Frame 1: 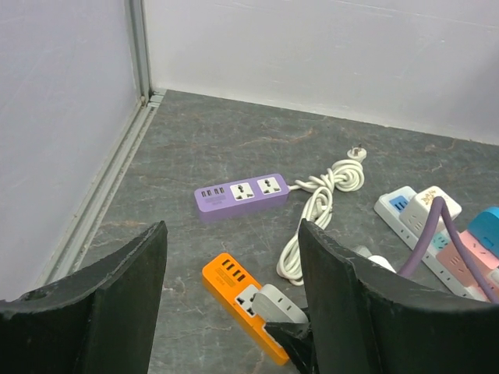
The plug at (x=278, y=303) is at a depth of 37 centimetres.
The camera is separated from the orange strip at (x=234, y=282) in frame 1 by 45 centimetres.
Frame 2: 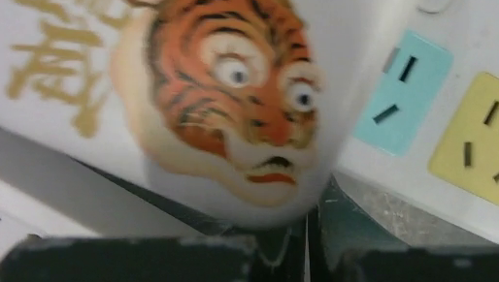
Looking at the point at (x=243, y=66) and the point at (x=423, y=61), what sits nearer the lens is the point at (x=243, y=66).
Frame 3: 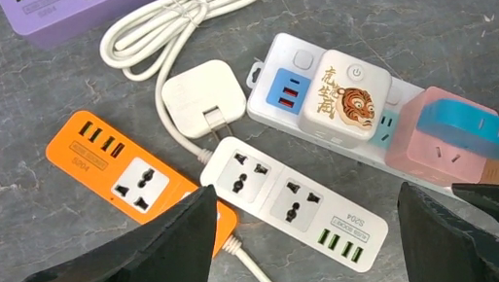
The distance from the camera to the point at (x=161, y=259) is 10 centimetres.
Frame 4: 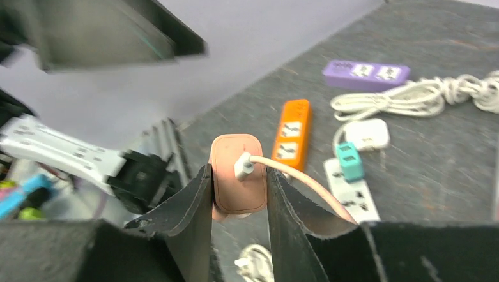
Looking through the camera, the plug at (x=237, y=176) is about 14 centimetres away.
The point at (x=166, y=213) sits 8 centimetres from the camera.
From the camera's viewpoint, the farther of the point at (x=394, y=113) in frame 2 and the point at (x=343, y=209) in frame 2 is the point at (x=394, y=113) in frame 2.
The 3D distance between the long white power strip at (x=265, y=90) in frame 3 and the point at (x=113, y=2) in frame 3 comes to 15 centimetres.
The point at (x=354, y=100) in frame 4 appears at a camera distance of 50 centimetres.
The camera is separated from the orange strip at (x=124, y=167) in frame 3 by 35 centimetres.
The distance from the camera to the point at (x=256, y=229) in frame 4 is 44 centimetres.
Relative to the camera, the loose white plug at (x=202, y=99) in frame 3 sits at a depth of 38 centimetres.
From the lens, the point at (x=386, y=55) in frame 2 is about 6 centimetres away.
